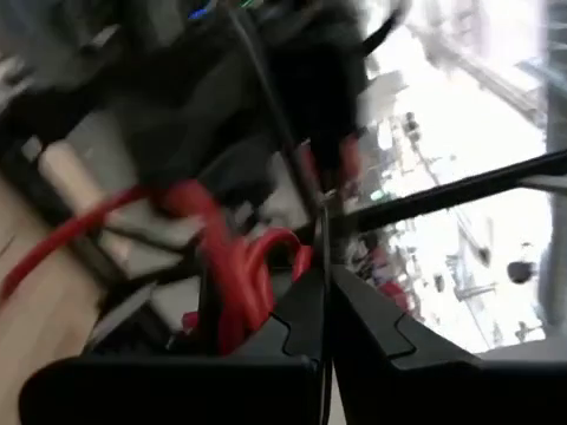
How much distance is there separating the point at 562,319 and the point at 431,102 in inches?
114.38

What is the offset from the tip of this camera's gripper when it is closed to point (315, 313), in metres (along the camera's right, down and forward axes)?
(-0.004, -0.001, -0.036)

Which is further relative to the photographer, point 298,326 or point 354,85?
point 354,85

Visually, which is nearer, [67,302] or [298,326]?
[298,326]

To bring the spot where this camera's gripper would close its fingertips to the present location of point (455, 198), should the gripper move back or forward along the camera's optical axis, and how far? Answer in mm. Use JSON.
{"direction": "forward", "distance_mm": 557}

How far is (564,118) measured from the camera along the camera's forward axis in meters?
2.490

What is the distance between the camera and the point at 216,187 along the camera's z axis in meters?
0.171

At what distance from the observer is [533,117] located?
3.268m

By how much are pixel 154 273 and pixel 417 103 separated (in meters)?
4.841

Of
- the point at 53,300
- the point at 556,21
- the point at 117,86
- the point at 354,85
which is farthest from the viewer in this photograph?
the point at 556,21

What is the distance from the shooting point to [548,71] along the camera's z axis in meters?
2.477

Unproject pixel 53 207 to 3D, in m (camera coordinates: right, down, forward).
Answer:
(-0.413, -0.009, 0.684)

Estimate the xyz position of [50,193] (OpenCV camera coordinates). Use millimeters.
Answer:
(-421, -35, 687)

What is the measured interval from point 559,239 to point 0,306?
3457 millimetres

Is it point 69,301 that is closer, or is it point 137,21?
point 137,21

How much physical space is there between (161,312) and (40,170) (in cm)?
42.5

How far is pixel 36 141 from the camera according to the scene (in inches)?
24.23

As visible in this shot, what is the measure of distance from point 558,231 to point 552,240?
81 millimetres

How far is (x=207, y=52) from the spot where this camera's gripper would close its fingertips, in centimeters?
11.0

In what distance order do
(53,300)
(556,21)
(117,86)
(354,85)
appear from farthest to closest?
(556,21)
(53,300)
(354,85)
(117,86)

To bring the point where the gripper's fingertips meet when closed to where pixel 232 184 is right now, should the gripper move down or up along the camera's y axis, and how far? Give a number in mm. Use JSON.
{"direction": "up", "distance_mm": 33}

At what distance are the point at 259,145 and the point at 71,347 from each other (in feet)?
2.144

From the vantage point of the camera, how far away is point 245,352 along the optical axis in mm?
59

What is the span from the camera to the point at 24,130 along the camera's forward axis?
1.978 ft

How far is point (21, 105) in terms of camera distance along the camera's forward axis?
582mm

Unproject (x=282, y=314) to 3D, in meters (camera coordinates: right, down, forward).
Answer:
(0.000, 0.020, 0.073)

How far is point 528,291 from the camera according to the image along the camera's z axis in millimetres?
3511
